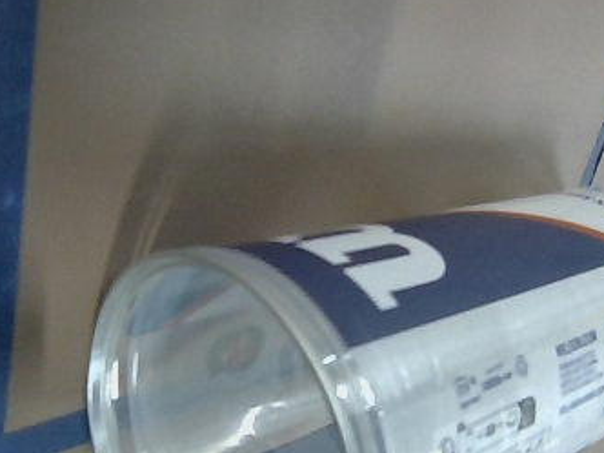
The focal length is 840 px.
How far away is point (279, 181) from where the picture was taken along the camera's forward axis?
19.3cm

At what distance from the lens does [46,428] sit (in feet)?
0.559

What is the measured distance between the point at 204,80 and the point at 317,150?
41 millimetres

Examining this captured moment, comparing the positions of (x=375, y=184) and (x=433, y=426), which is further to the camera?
(x=375, y=184)

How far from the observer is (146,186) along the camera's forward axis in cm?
16.5

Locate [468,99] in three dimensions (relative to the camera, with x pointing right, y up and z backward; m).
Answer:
(0.047, 0.036, -0.240)

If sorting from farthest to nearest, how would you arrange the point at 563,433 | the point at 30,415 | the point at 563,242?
the point at 563,242 > the point at 563,433 > the point at 30,415

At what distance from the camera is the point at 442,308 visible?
167 millimetres

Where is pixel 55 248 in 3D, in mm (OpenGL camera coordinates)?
(-45, -4, -155)

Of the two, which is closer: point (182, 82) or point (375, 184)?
point (182, 82)

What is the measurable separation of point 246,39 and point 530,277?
3.21 inches

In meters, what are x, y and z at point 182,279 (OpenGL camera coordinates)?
(-0.023, -0.010, -0.162)

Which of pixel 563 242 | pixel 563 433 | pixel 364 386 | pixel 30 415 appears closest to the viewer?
pixel 364 386

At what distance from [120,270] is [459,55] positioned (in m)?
0.112

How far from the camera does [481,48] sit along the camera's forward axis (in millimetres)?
234

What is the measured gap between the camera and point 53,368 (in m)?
0.166

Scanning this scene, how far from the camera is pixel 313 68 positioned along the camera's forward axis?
18.8 centimetres

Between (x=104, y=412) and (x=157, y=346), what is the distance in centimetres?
1.8

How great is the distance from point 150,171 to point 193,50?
0.081 feet

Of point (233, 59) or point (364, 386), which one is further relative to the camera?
point (233, 59)

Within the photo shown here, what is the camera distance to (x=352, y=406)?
14.1cm

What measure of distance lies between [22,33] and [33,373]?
0.216ft

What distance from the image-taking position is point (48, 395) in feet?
0.551
